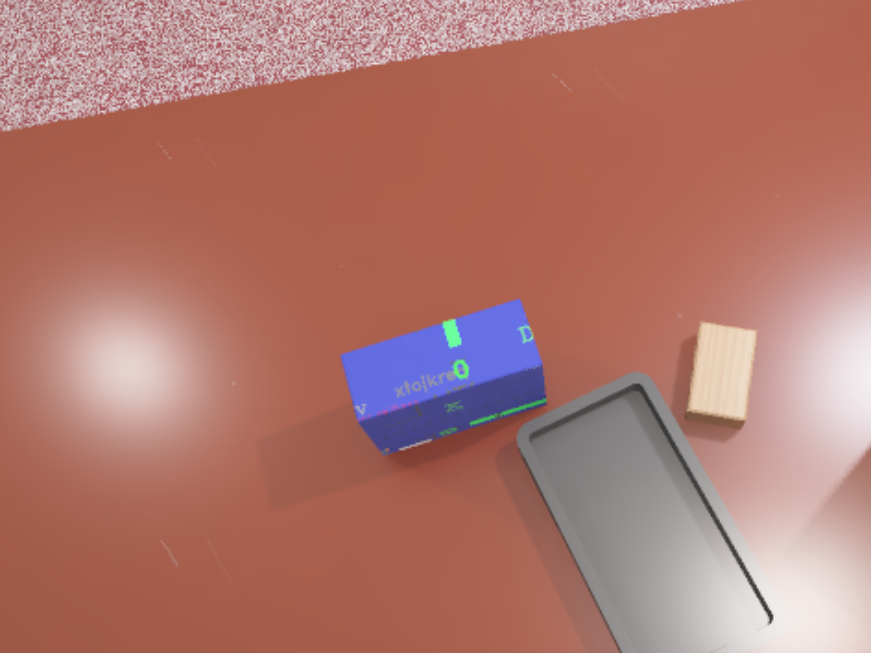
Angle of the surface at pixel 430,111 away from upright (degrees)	90
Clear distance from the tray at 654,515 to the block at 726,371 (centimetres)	1.0
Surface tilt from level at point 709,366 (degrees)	0
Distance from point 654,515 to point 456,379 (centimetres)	15.5
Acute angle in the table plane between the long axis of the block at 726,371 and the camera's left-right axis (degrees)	77
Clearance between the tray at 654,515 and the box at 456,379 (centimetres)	1.1
